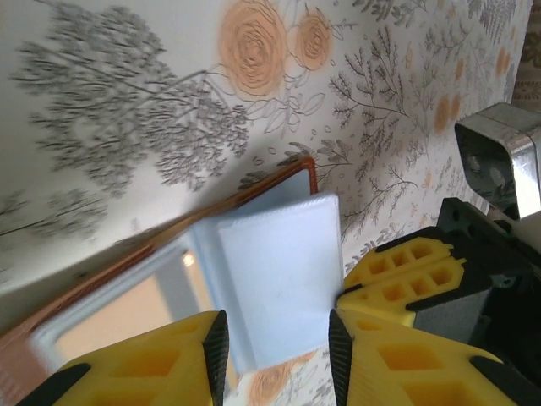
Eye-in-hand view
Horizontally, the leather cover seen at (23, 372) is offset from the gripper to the left.
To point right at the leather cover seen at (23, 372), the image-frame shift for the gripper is down.
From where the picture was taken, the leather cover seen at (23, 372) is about 11cm away.
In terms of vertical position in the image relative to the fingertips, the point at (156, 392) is further down.
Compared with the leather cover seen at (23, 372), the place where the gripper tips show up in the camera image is higher.
